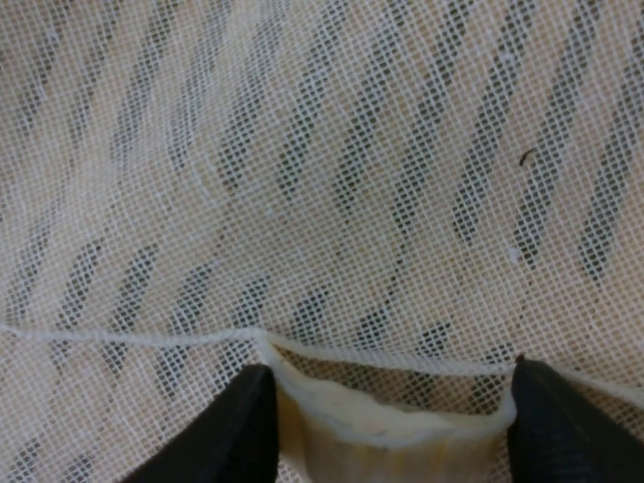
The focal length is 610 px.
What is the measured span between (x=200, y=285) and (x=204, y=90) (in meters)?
0.04

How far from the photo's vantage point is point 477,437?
4.24 inches

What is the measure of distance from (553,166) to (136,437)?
104mm

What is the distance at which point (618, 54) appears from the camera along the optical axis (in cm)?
12.1

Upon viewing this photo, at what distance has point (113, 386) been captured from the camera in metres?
0.14

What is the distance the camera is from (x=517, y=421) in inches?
4.30

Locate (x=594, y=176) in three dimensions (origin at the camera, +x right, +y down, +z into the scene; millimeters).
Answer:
(54, -13, 119)

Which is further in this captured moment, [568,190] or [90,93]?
[90,93]

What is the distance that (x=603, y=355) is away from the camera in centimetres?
11.1

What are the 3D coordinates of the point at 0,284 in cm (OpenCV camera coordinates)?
(-7.2, 1.0, 14.4)

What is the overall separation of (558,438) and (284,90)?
0.294ft

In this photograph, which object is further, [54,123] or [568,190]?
[54,123]

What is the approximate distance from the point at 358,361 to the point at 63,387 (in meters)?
0.07

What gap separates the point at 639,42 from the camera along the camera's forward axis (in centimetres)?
12.0

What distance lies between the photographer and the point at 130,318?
13.7 centimetres

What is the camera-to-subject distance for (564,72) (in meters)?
0.12

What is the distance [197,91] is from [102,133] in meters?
0.02

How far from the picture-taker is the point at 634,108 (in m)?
0.12

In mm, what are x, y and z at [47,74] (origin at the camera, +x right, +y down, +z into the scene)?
(-62, -38, 145)

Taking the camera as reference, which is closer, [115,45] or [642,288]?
[642,288]

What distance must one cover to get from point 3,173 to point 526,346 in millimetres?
121
